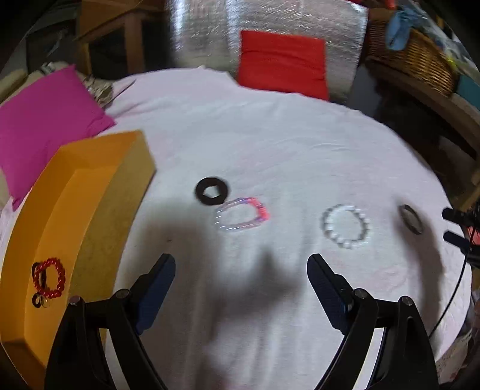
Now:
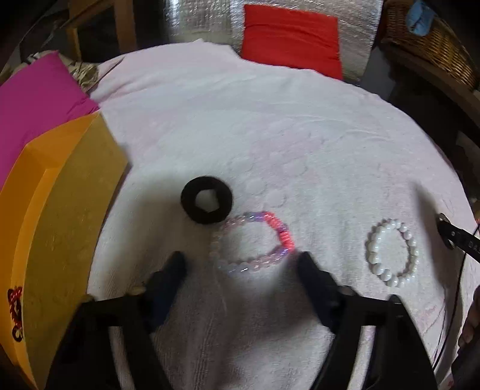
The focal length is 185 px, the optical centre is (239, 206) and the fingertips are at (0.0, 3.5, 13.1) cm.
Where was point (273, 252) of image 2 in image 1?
[254, 220]
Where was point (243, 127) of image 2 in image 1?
[236, 145]
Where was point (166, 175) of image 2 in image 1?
[183, 176]
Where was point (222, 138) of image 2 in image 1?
[222, 152]
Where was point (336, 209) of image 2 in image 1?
[300, 196]
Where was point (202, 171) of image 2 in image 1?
[209, 174]
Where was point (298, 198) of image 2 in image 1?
[273, 190]
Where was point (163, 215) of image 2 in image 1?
[181, 201]
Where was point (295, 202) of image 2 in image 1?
[271, 192]
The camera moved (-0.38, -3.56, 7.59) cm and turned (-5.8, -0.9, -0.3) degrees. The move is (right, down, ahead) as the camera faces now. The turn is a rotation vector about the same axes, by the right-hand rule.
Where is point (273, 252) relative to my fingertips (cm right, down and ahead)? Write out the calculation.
In image 1: (254, 220)
Lens distortion: small
Corrected for the turn = (254, 220) rotated by (5.8, 0.9, 0.3) degrees = (257, 201)
Parallax in y = 201 - 252 = -51 px
Pixels from centre = 201 - 206 = -5 px
Depth = (focal length * move down - pixels from centre * move ahead) / parallax = (185 * (-3.56) - (-5) * 7.59) / (-51) = (-658.6 - (-37.95)) / (-51) = -620.65 / (-51) = 12.2 cm
Right of the camera: about 2.3 cm
Down from the camera: about 3.2 cm
Offset = (right, down, depth) - fingertips = (2.3, 3.2, 12.2) - (0.0, 3.5, 13.1) = (2.3, -0.3, -0.9) cm
If I closed now, would that point be between the fingertips? maybe
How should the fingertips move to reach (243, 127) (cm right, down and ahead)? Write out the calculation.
In image 1: (236, 145)
Lens distortion: small
Corrected for the turn = (236, 145) rotated by (5.8, 0.9, 0.3) degrees = (239, 123)
Parallax in x = 239 - 243 = -4 px, too small to triangulate
Depth by eye: about 19.9 cm
Right of the camera: about 0.4 cm
Down from the camera: about -9.1 cm
Offset = (right, down, depth) - fingertips = (0.4, -9.1, 19.9) - (0.0, 3.5, 13.1) = (0.4, -12.6, 6.8) cm
If I closed now, would that point be between the fingertips? no
